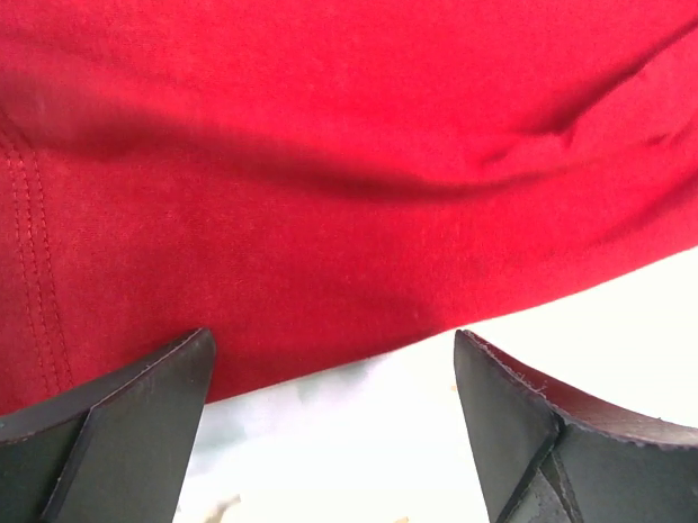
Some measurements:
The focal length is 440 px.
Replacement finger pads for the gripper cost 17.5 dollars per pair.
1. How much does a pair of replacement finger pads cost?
17.5 dollars per pair
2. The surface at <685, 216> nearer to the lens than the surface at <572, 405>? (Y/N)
N
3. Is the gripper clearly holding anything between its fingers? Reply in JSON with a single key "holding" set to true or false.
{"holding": false}
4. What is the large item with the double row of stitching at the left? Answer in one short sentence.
It is a piece of red fabric, possibly a garment.
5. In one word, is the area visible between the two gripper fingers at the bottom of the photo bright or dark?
Bright
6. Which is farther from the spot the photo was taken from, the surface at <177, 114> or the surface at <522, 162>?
surface at <522, 162>
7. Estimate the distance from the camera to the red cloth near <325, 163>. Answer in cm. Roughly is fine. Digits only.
15
